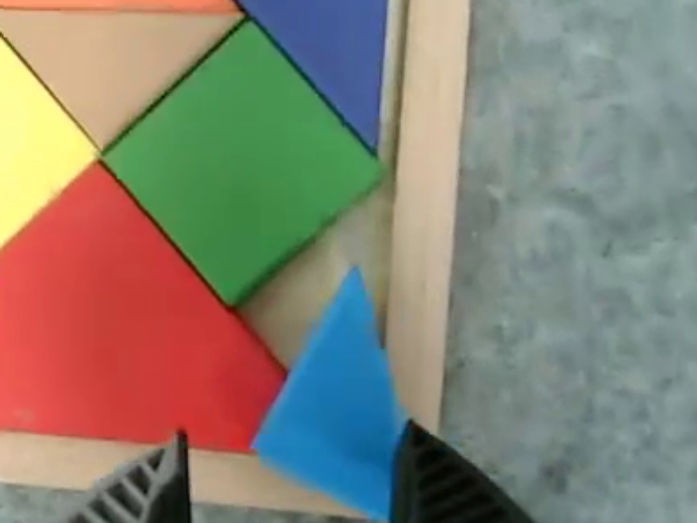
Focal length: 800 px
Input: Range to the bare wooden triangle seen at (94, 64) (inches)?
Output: 6.0
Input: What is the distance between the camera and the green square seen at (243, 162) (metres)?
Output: 0.150
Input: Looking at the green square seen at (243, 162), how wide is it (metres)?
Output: 0.038
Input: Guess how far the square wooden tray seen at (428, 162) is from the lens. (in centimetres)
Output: 14.5
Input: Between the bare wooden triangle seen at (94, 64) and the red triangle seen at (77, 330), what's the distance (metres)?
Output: 0.052
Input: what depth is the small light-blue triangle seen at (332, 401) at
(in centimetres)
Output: 14.7
